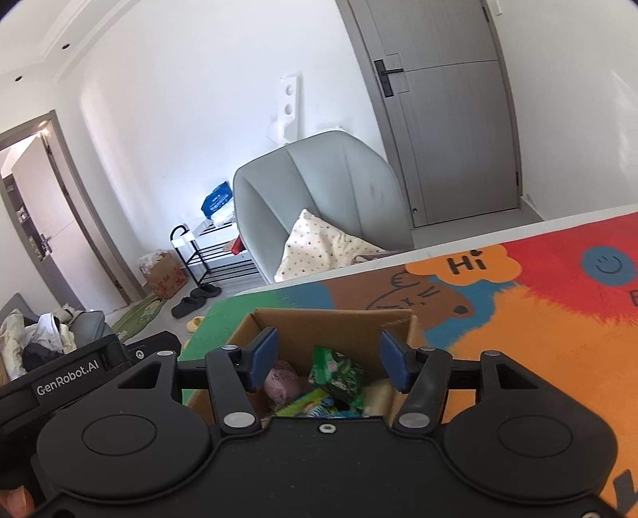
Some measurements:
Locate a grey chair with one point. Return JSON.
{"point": [330, 187]}

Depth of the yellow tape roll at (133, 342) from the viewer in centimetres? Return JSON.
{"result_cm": null}

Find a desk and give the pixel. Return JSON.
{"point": [538, 318]}

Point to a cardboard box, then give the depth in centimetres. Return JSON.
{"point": [330, 318], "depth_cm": 23.1}

